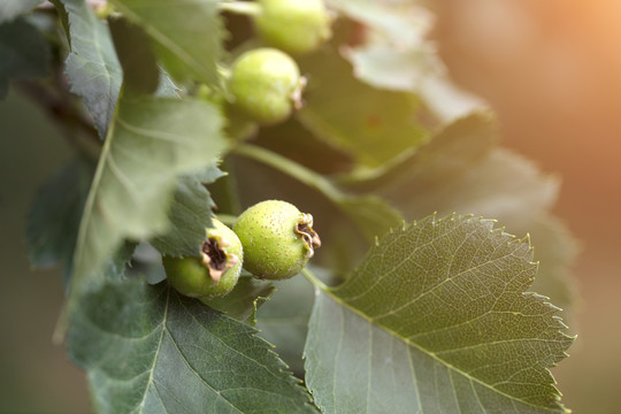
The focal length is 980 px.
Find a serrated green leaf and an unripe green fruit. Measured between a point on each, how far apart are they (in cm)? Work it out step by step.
Serrated green leaf: pixel (142, 175), depth ≈ 13.0 cm
Unripe green fruit: pixel (276, 239), depth ≈ 15.5 cm
Difference in the image plane ≈ 1.9 cm
Depth difference = 15.5 - 13.0 = 2.5 cm
Distance = √(difference in the image plane² + depth difference²) = √(1.9² + 2.5²) = 3.1 cm
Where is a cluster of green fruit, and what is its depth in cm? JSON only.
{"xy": [246, 248], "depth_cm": 15.7}
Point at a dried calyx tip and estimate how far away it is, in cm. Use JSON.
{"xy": [216, 257], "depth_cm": 14.9}
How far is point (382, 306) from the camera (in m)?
0.171
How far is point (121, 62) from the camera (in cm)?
15.1
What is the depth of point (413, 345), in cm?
16.8
